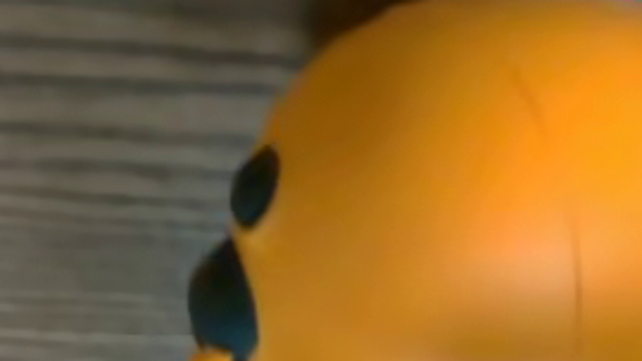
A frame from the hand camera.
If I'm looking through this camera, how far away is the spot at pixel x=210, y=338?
8.7 cm
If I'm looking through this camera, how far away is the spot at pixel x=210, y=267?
8.6 cm
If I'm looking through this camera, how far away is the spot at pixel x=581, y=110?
7.0 cm
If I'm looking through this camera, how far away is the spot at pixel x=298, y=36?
12.4 cm
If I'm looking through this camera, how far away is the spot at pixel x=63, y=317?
16.0 cm
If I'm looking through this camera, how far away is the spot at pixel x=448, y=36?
7.8 cm
